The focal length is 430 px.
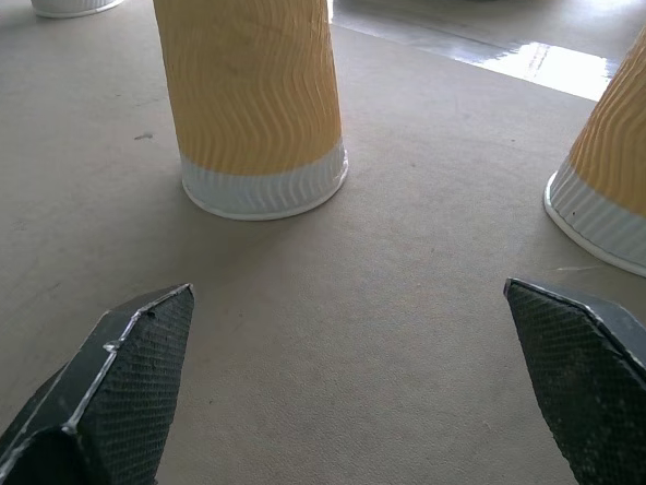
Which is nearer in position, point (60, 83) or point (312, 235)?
point (312, 235)

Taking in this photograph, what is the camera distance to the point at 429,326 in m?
0.136

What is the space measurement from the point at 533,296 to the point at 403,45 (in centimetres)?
25.9

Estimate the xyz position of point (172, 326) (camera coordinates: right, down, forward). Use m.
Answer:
(-0.030, 0.017, 0.085)

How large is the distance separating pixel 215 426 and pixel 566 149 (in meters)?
0.194

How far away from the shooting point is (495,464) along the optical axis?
10.5 centimetres

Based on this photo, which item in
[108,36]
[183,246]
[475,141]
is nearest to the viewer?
[183,246]

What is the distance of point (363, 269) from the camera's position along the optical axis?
15.4cm

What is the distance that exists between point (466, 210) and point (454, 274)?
3.7 cm

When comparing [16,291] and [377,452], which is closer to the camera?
[377,452]

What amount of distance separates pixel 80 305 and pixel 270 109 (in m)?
0.095

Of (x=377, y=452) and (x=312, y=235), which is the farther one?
(x=312, y=235)

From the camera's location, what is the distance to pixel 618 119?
0.144 m

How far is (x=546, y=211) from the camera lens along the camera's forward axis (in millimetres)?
174

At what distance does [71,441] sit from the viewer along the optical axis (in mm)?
55

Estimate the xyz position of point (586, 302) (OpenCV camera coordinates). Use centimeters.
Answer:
(4.7, 1.1, 7.7)

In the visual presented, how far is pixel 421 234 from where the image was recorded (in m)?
0.166

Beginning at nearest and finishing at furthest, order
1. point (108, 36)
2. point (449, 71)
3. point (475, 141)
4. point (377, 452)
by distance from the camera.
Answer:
point (377, 452) < point (475, 141) < point (449, 71) < point (108, 36)

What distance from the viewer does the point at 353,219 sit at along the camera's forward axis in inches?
6.81

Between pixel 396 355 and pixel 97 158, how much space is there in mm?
173

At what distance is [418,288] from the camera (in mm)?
147

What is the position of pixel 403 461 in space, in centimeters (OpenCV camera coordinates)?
(2.0, 5.5, 10.7)
